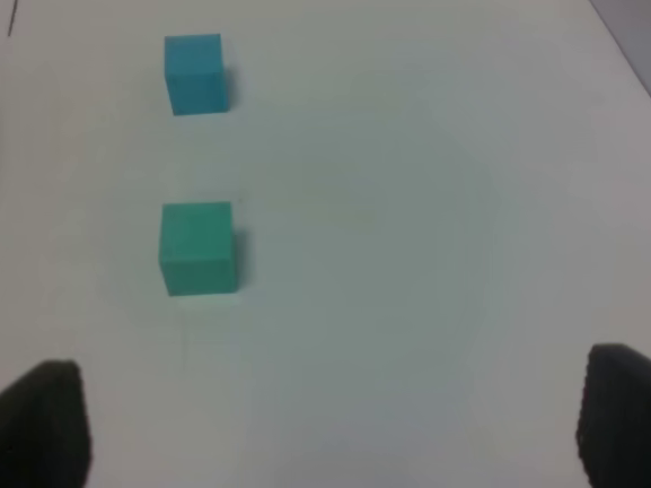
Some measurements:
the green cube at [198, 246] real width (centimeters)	4.3
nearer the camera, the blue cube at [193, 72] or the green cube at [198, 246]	green cube
